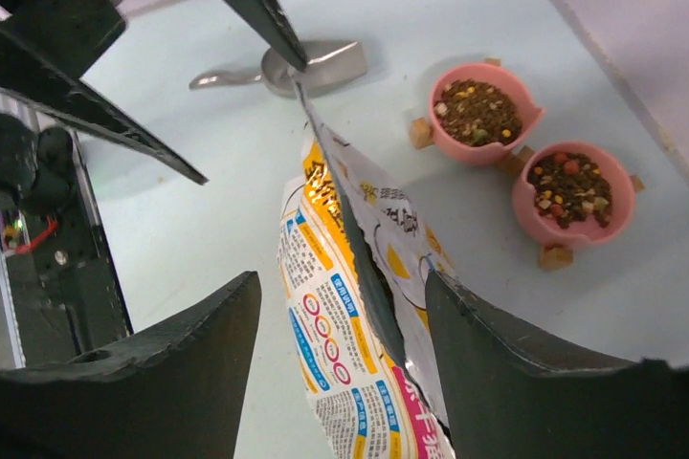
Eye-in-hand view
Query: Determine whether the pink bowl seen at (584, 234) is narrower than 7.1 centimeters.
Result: no
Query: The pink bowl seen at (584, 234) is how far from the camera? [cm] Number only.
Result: 48.0
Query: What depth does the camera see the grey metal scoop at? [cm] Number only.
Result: 55.5
